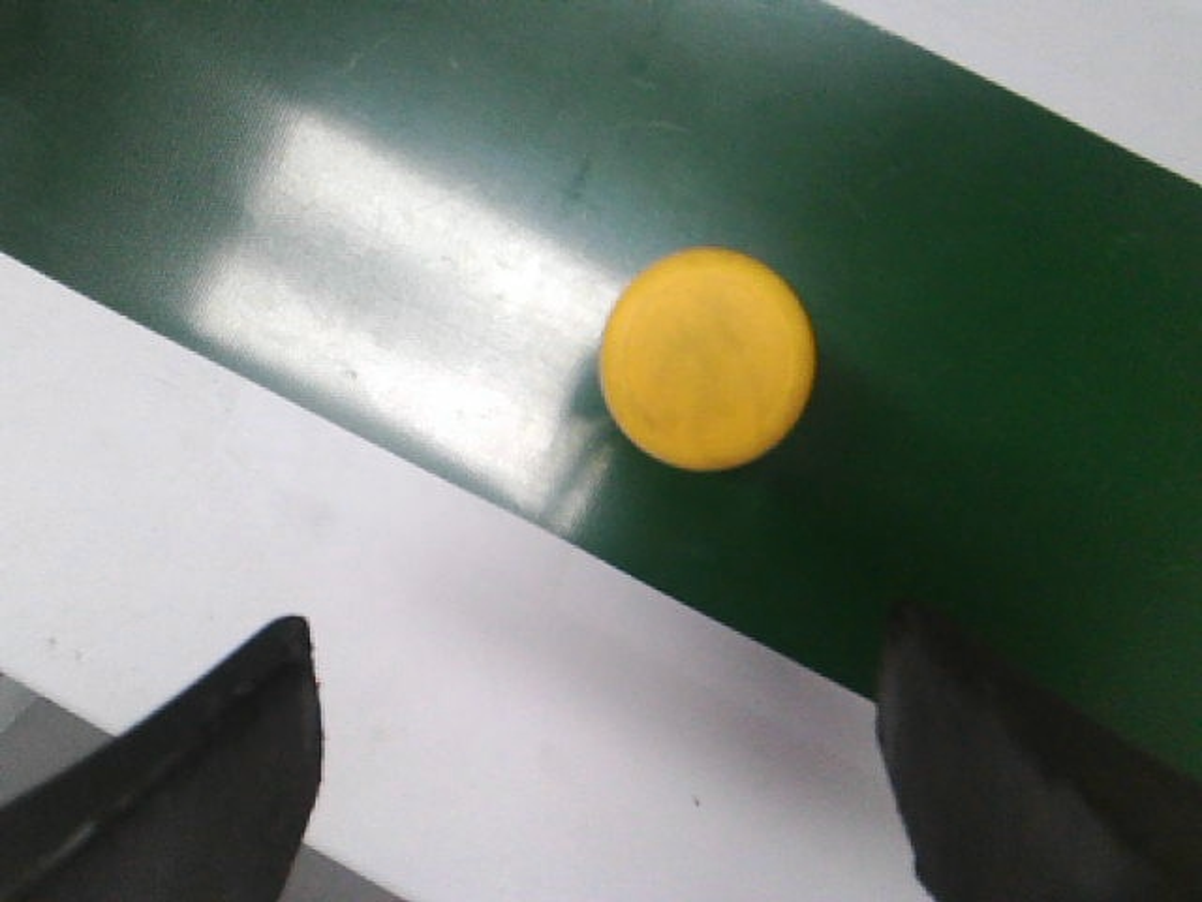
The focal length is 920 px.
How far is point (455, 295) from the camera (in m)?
0.24
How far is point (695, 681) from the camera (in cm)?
31.1
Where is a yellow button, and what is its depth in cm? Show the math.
Position in the image: (707, 348)
Edge pixels: (601, 358), (816, 358)
Size in the image = 816 - 601 = 215 px
Physical size: about 4.1 cm
Distance = focal length * physical size / size in the image = 920 * 4.1 / 215 = 17.5 cm
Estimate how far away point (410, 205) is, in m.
0.24
